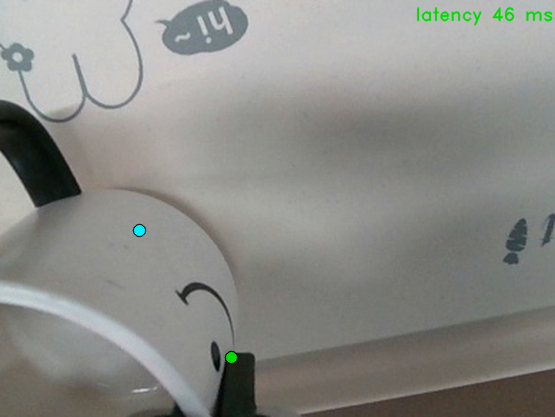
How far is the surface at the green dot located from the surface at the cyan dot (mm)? 45 mm
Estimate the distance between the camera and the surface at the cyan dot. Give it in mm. 149 mm
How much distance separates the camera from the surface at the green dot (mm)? 158 mm
